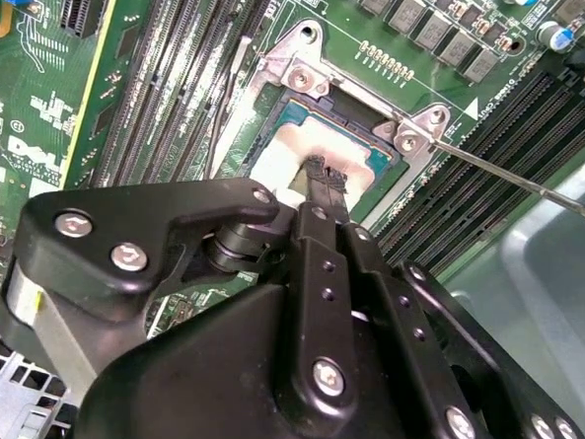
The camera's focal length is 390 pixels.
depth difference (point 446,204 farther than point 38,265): 10.0 centimetres
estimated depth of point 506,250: 17.4 centimetres
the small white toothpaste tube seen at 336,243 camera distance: no small white toothpaste tube in view
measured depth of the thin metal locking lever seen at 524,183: 10.7 centimetres
